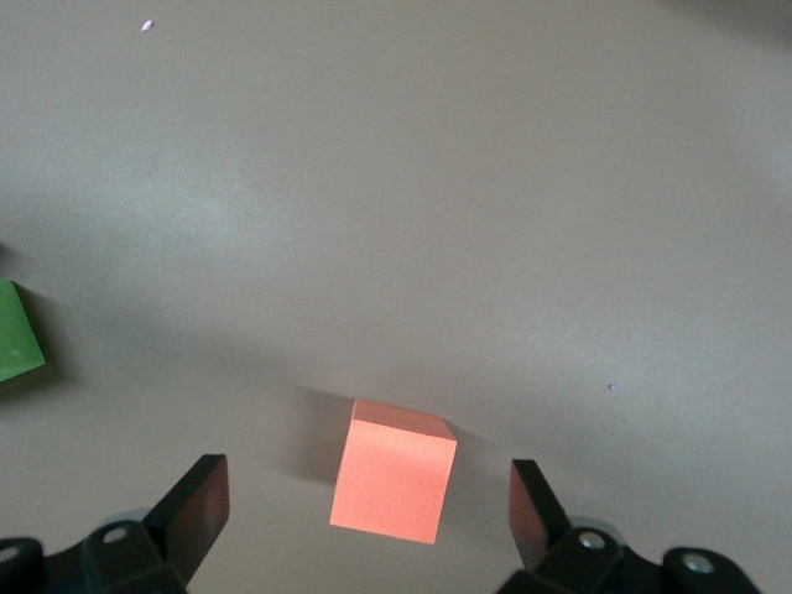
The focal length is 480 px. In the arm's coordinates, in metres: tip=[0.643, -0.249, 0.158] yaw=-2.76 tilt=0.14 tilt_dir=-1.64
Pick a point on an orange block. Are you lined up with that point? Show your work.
Orange block: at (400, 451)
Going straight down, the gripper lands at: (370, 421)
Gap right in the picture ≈ 0.016 m
Gap up in the picture ≈ -0.016 m
Picture right, in the arm's axes = (cos(yaw), sin(yaw)) = (cos(-2.76), sin(-2.76)) = (-0.928, -0.372)
Picture up, in the arm's axes = (-sin(yaw), cos(yaw)) = (0.372, -0.928)
Move = gap right · picture right + gap up · picture up = 0.016 · (-0.928, -0.372) + (-0.016) · (0.372, -0.928) = (-0.021, 0.009) m
New position = tip + move = (0.643, -0.249) + (-0.021, 0.009) = (0.622, -0.240) m
Distance to move = √((-0.021)² + 0.009²) = 0.023 m
Lined up (within 0.02 m)? 0.023 ≥ 0.02, so no
